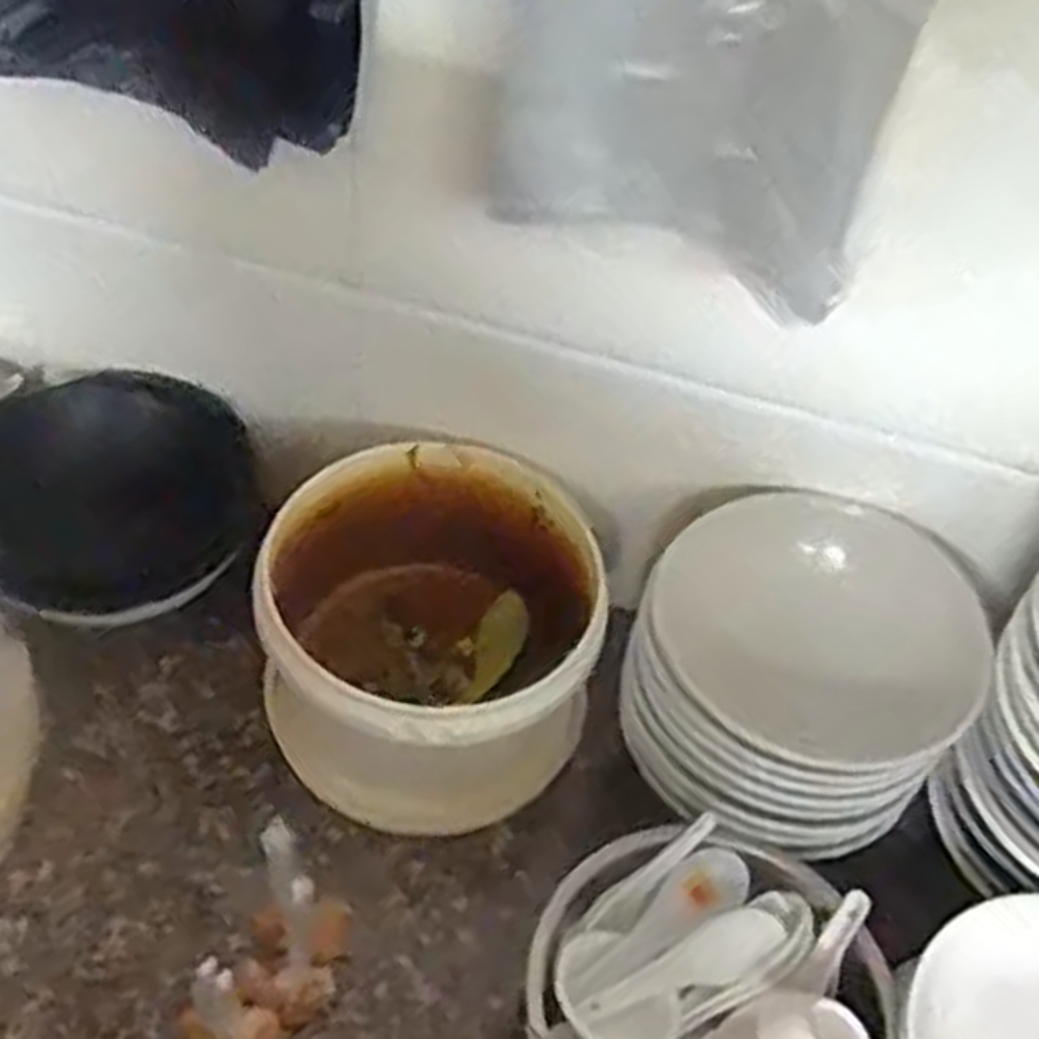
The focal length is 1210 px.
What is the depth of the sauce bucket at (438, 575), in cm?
77.8
